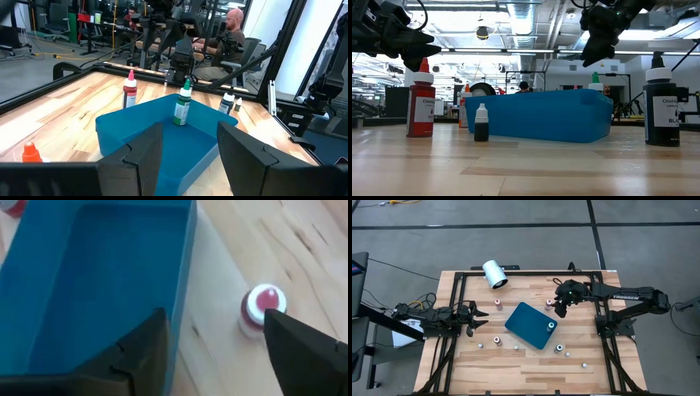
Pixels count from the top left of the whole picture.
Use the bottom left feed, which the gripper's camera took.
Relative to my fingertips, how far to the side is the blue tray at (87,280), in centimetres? 14 cm left
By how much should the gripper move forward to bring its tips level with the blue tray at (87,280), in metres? 0.20 m
